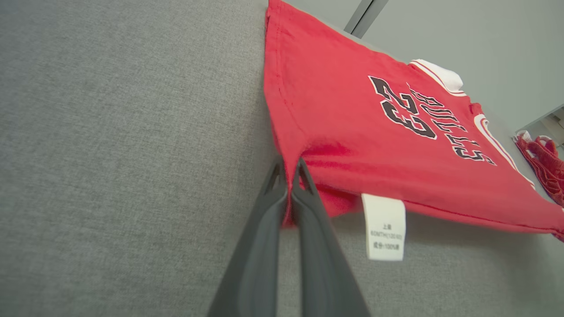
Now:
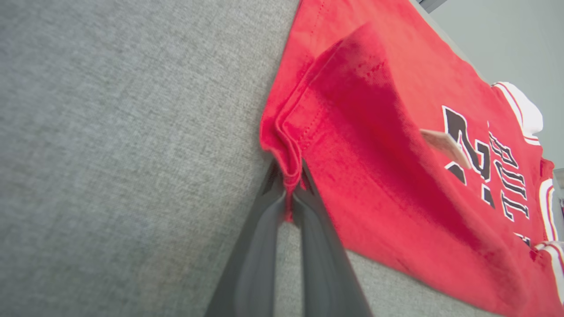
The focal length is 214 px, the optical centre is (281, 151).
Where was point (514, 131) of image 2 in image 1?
[436, 88]
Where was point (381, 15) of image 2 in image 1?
[311, 41]
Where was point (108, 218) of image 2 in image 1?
[198, 142]
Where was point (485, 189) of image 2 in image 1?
[416, 124]
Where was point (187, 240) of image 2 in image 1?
[235, 150]
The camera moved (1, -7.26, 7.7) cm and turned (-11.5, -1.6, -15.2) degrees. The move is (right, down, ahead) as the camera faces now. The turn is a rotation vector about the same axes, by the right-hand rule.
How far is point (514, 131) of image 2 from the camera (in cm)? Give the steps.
In image 1: (436, 88)
Lens distortion: too large to triangulate
Depth ≈ 26.1 cm
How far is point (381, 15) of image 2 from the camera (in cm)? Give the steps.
In image 1: (311, 41)
Lens distortion: small
Corrected for the turn = (311, 41) rotated by (11.5, 1.6, 15.2) degrees = (359, -6)
Parallax in x = 359 − 381 = -22 px
Pixels from centre = 359 − 281 = 78 px
Depth = (focal length × move right − pixels from centre × move ahead) ÷ parallax = (214 × 1 − 78 × 7.7) ÷ (-22) = (214 − 600.6) ÷ (-22) = -386.6 ÷ (-22) = 17.6 cm
